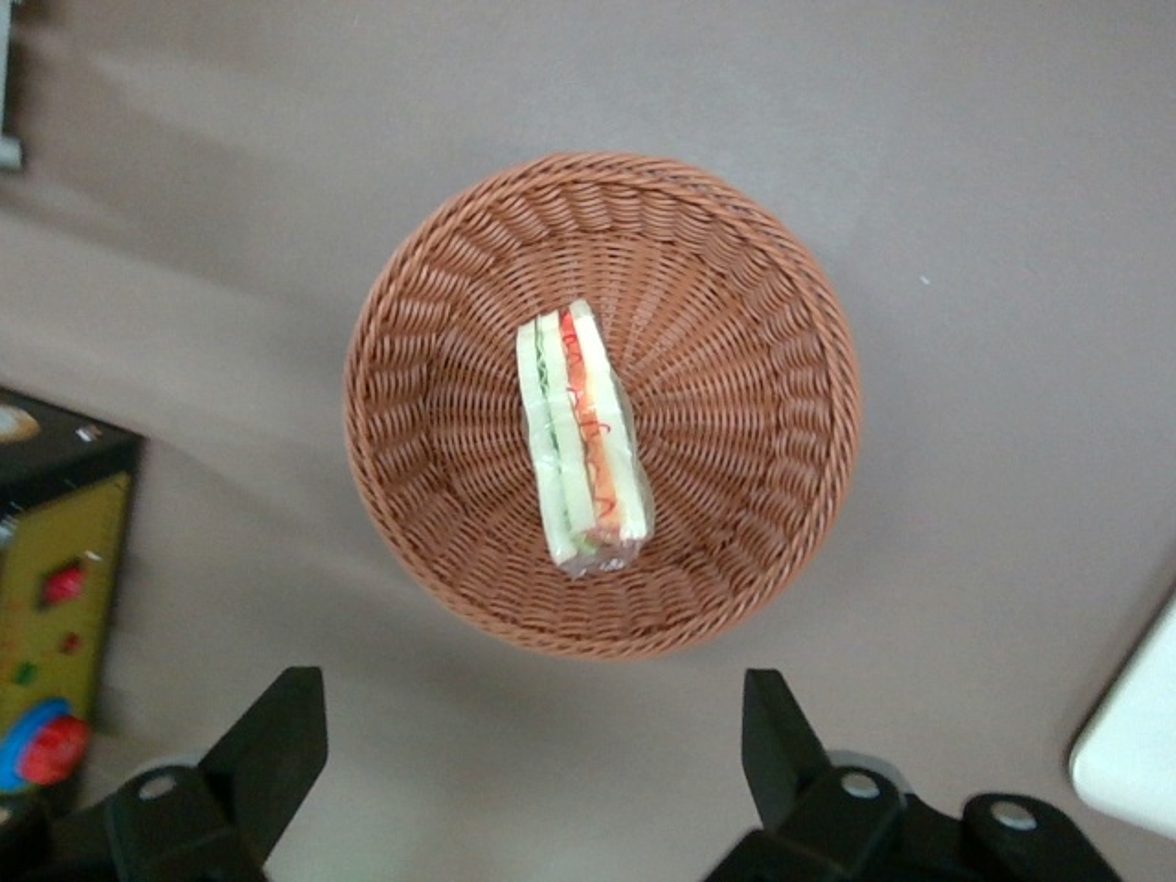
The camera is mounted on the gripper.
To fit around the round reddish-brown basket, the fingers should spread 29.4 centimetres.
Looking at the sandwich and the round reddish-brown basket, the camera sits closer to the sandwich.
